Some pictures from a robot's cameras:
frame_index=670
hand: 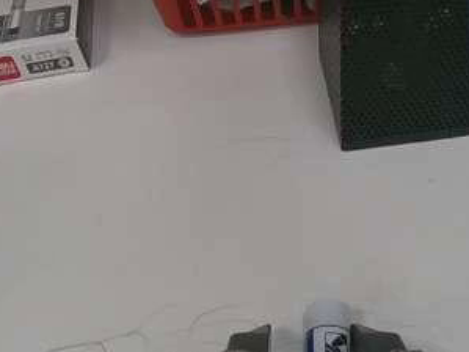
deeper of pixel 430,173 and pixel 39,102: Pixel 39,102
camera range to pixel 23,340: 24.4 centimeters
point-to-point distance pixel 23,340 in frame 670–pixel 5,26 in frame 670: 18.3 centimeters
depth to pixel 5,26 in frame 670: 34.7 centimeters
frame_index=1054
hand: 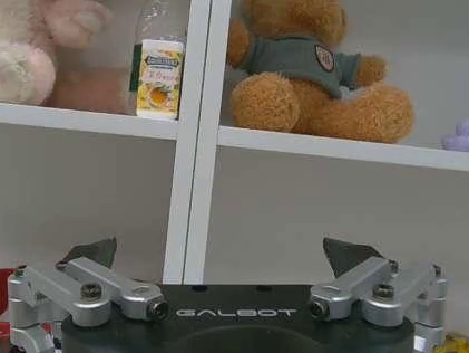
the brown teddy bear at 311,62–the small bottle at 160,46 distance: 19.7 centimeters
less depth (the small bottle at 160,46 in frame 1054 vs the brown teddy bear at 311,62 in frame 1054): The small bottle
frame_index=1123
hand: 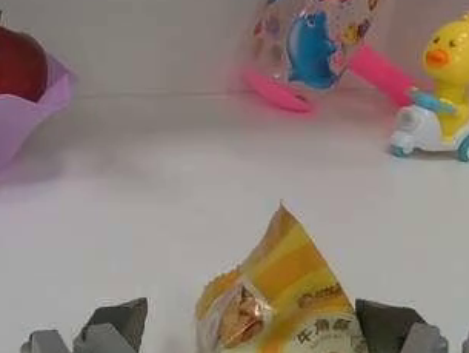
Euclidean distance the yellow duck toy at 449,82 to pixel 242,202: 23.0 centimeters
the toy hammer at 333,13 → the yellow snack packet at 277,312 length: 42.1 centimeters
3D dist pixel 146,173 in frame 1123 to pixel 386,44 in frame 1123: 45.1 centimeters
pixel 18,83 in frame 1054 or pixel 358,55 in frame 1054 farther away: Pixel 358,55 in frame 1054
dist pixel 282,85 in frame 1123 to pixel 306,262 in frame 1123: 41.8 centimeters
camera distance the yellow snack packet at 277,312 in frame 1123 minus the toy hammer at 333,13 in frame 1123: -36.8 centimeters
